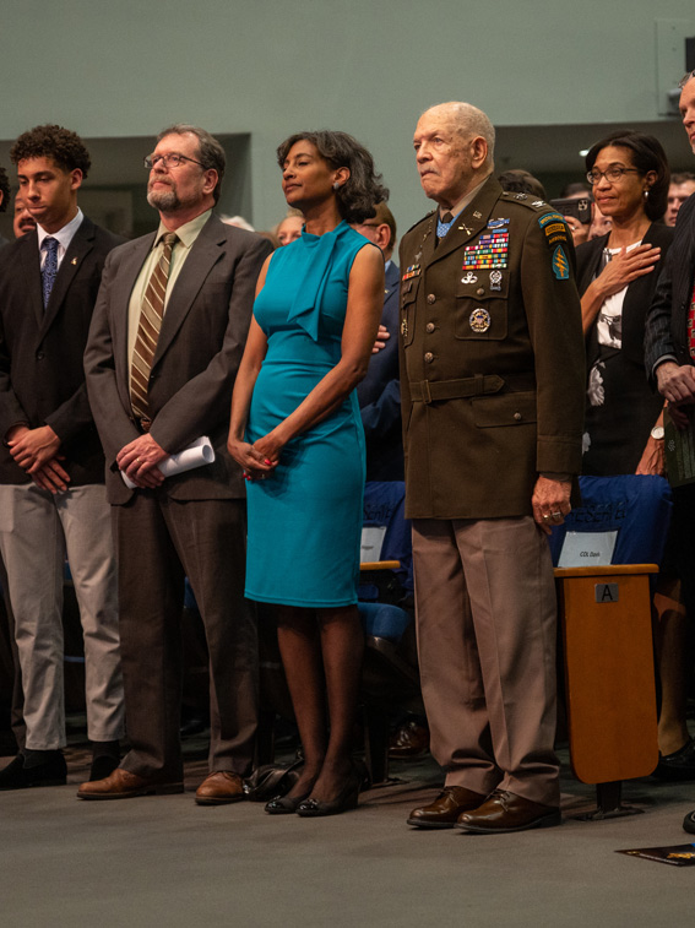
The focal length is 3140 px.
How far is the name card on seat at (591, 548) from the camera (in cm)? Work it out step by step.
Edges: (561, 549), (614, 548)
Physical span ~ 14.6 cm
Span in pixels = sqrt((614 - 561)**2 + (549 - 548)**2) = 53 px
Depth = focal length * physical span / span in pixels = 3140 * 14.6 / 53 = 865.0 cm
